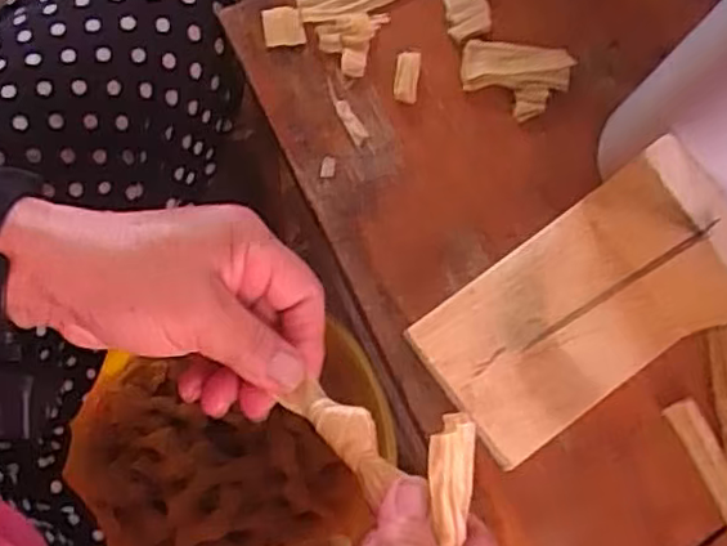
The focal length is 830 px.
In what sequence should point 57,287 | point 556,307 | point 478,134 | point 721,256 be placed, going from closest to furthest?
point 57,287, point 721,256, point 556,307, point 478,134

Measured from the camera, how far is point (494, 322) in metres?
0.387

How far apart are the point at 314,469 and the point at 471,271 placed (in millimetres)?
339

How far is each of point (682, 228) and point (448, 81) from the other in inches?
5.52

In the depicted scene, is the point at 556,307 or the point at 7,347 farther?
the point at 556,307

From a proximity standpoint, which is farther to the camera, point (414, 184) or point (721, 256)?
point (414, 184)

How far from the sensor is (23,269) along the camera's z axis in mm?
298

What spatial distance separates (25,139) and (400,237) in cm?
18.9

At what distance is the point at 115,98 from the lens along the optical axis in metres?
0.405

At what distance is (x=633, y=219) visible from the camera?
377mm

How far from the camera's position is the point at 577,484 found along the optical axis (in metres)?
0.387

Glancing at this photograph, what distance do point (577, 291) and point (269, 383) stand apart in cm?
15.3

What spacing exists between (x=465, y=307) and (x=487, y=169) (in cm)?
7.9

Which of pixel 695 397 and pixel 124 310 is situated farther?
pixel 695 397

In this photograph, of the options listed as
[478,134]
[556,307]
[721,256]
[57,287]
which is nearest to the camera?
[57,287]

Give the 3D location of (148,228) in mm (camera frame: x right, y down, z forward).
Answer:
(-83, -17, 313)

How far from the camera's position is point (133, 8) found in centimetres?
41.5

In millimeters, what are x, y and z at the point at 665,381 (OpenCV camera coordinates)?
(140, 50, 403)

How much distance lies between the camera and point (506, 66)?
0.429m

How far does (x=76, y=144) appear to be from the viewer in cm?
39.9

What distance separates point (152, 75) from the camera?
16.33 inches

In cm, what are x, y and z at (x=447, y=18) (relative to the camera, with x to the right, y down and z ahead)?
(4.3, -13.3, 43.3)

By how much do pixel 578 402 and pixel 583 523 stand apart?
54 mm
